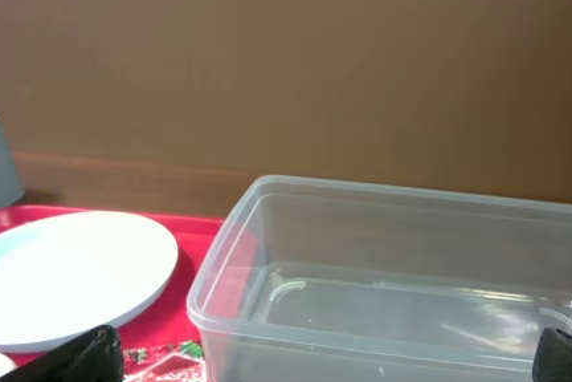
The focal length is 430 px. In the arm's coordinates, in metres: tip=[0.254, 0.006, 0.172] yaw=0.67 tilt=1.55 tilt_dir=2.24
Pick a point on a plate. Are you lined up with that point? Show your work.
Plate: at (65, 275)
Where the gripper would land, going straight down: below the image
Offset right in the image ≈ -0.223 m
Offset up in the image ≈ 0.240 m
Image right, in the arm's axes = (cos(yaw), sin(yaw)) = (cos(0.67), sin(0.67)) = (0.784, 0.621)
Image up, in the arm's axes = (-sin(yaw), cos(yaw)) = (-0.621, 0.784)
Move = offset right × image right + offset up × image up = -0.223 × (0.784, 0.621) + 0.240 × (-0.621, 0.784) = (-0.324, 0.050) m
Goal = tip + move = (0.254, 0.006) + (-0.324, 0.050) = (-0.070, 0.056) m
Distance to move = √((-0.324)² + 0.050²) = 0.328 m
Lined up (within 0.02 m)? 0.328 ≥ 0.02, so no
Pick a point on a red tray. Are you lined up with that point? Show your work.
Red tray: at (163, 325)
Where the gripper would land, going straight down: below the image
Offset right in the image ≈ -0.119 m
Offset up in the image ≈ 0.191 m
Image right, in the arm's axes = (cos(yaw), sin(yaw)) = (cos(0.67), sin(0.67)) = (0.784, 0.621)
Image up, in the arm's axes = (-sin(yaw), cos(yaw)) = (-0.621, 0.784)
Move = offset right × image right + offset up × image up = -0.119 × (0.784, 0.621) + 0.191 × (-0.621, 0.784) = (-0.212, 0.076) m
Goal = tip + move = (0.254, 0.006) + (-0.212, 0.076) = (0.042, 0.082) m
Distance to move = √((-0.212)² + 0.076²) = 0.225 m
Lined up (within 0.02 m)? 0.225 ≥ 0.02, so no
